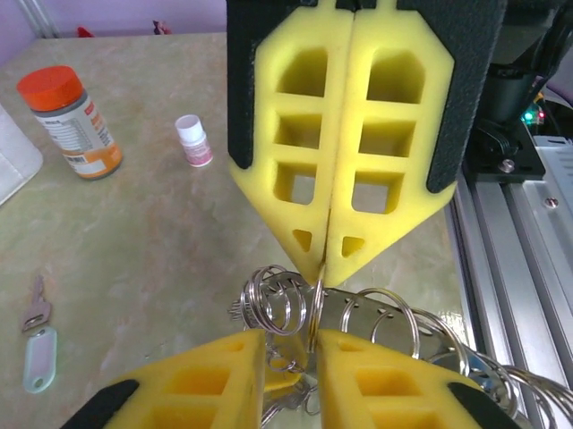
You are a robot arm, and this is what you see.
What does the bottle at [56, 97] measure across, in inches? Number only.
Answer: 2.0
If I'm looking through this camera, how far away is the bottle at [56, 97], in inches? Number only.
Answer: 12.6
